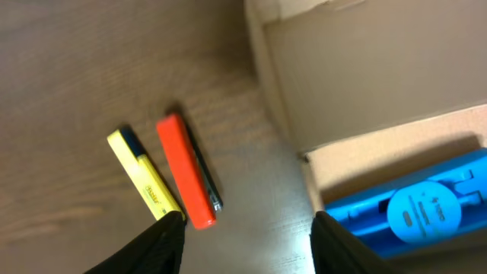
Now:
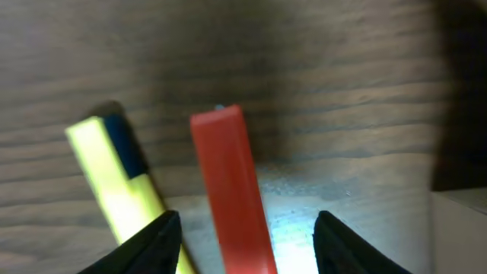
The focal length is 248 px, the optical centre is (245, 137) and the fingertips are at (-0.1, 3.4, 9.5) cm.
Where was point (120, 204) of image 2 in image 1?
[134, 171]
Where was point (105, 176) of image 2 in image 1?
[125, 159]
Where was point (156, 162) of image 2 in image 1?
[150, 149]
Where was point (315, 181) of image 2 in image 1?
[231, 146]
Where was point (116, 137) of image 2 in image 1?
[127, 139]
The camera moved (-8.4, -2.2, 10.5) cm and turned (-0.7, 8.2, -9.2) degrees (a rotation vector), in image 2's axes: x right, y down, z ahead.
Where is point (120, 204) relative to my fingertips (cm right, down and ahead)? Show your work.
In image 1: (134, 171)
Lens distortion: small
With the camera's turn undone = (134, 171) rotated by (0.7, -8.2, 9.2) degrees = (84, 148)
Disparity in y = 148 - 204 = -56 px
Pixels from centre = 148 - 137 = 11 px
Depth = (focal length × move down - pixels from centre × move ahead) / disparity = (248 × (-2.2) - 11 × 10.5) / (-56) = (-545.6 - 115.5) / (-56) = -661.1 / (-56) = 11.8 cm
Right of the camera = (x - centre x) × depth / focal length = (120 - 245) × 11.8 / 248 = -5.9 cm
Down from the camera = (y - centre y) × depth / focal length = (204 - 137) × 11.8 / 248 = 3.2 cm
From the fingertips = (right, down, depth) - fingertips = (-5.9, 3.2, 11.8) - (-0.1, 3.4, 9.5) = (-5.8, -0.2, 2.3) cm
Would closing now pinch that exact spot? no
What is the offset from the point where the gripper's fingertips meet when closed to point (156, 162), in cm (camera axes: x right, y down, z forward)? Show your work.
In image 1: (150, 149)
Lens distortion: small
With the camera's turn undone = (150, 149) rotated by (0.7, -8.2, 9.2) degrees = (106, 127)
Disparity in x = 106 - 156 = -50 px
Pixels from centre = 106 - 245 = -139 px
Depth = (focal length × move right - pixels from centre × move ahead) / disparity = (248 × (-8.4) - (-139) × 10.5) / (-50) = (-2083.2 - (-1459.5)) / (-50) = -623.7 / (-50) = 12.5 cm
Right of the camera = (x - centre x) × depth / focal length = (156 - 245) × 12.5 / 248 = -4.5 cm
Down from the camera = (y - centre y) × depth / focal length = (162 - 137) × 12.5 / 248 = 1.3 cm
From the fingertips = (right, down, depth) - fingertips = (-4.5, 1.3, 12.5) - (-0.1, 3.4, 9.5) = (-4.4, -2.1, 3.0) cm
Would closing now pinch that exact spot? no
